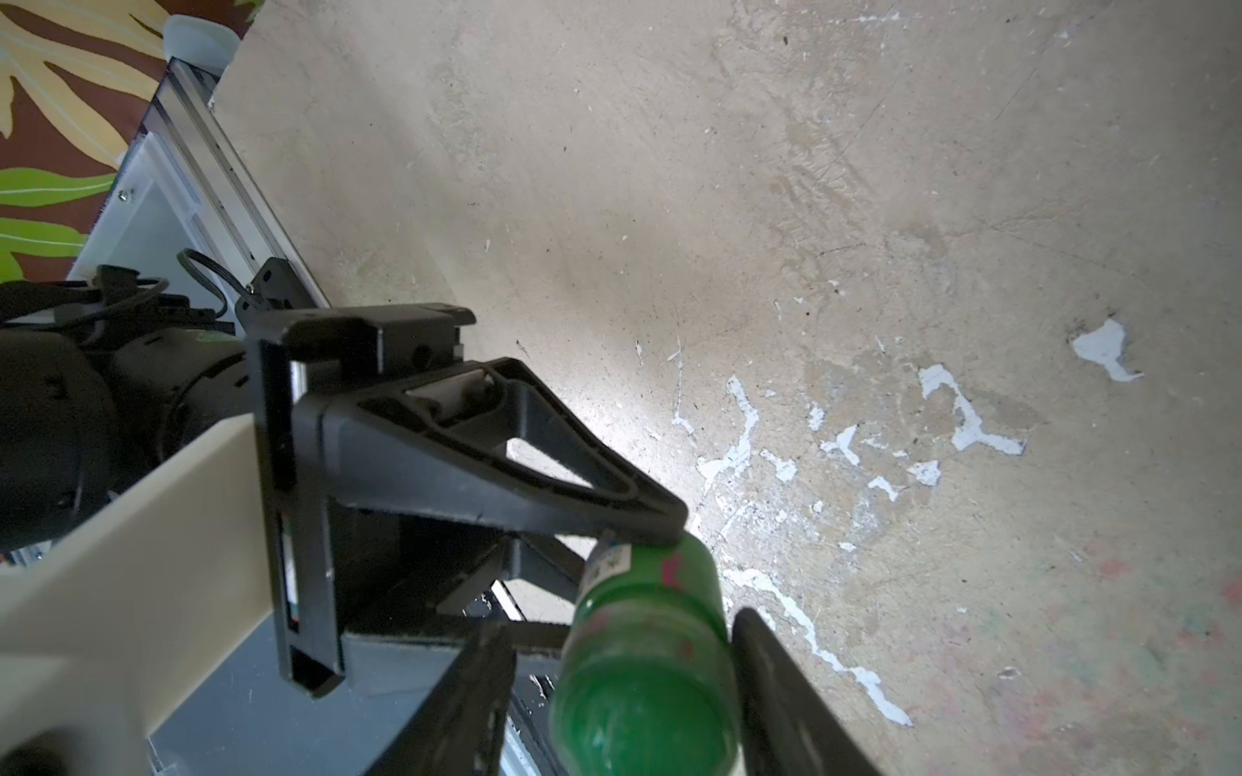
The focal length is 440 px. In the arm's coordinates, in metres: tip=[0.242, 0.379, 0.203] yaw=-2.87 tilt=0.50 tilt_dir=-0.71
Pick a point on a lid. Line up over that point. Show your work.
Lid: pixel (645, 705)
Spot straight below the gripper: (621, 635)
Offset right in the picture ≈ 0.011 m
Offset up in the picture ≈ 0.001 m
Picture right, in the arm's axes = (cos(yaw), sin(yaw)) = (cos(-2.87), sin(-2.87)) = (-0.963, -0.268)
Picture up, in the arm's axes = (-sin(yaw), cos(yaw)) = (0.268, -0.963)
Move = offset right · picture right + offset up · picture up = 0.011 · (-0.963, -0.268) + 0.001 · (0.268, -0.963) = (-0.010, -0.004) m
Target = tip + move = (0.242, 0.379) + (-0.010, -0.004) = (0.232, 0.375) m
Distance to move = √((-0.010)² + (-0.004)²) = 0.011 m
Lined up before moving (within 0.02 m)? 0.011 < 0.02, so yes
